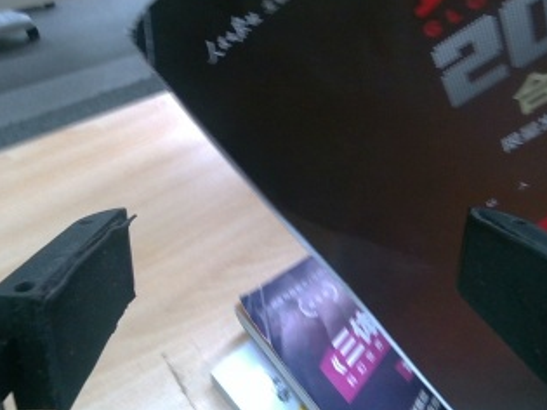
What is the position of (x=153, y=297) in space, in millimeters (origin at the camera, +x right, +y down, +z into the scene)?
(-87, 67, 268)

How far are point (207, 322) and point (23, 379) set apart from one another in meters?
0.209

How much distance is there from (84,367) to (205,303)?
207mm

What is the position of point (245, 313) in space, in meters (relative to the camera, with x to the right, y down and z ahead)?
(-0.017, 0.066, 0.228)

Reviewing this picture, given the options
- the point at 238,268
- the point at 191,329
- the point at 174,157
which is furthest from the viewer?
the point at 174,157

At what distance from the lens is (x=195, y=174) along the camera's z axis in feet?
1.158

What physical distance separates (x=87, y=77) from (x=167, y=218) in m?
1.427

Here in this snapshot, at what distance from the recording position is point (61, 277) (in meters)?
0.064

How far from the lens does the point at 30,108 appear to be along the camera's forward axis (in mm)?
1306

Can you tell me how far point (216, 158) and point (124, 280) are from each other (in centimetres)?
29.4

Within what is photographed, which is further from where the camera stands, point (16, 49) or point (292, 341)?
point (16, 49)

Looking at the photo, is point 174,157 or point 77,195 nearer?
point 77,195

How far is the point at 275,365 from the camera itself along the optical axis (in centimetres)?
22.2

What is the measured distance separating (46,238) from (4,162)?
0.356ft

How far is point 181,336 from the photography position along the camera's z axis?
25.2 cm

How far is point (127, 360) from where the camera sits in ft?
0.779

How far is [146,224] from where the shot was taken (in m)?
0.309

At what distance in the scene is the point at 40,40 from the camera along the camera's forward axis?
5.304 ft

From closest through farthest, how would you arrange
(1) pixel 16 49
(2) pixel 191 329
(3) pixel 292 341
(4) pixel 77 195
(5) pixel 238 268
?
(3) pixel 292 341
(2) pixel 191 329
(5) pixel 238 268
(4) pixel 77 195
(1) pixel 16 49

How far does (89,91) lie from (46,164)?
124.0 cm

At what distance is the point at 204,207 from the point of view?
328 millimetres

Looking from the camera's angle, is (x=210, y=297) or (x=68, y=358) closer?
(x=68, y=358)

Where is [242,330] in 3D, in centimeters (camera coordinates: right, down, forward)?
(-2.2, 8.7, 26.0)
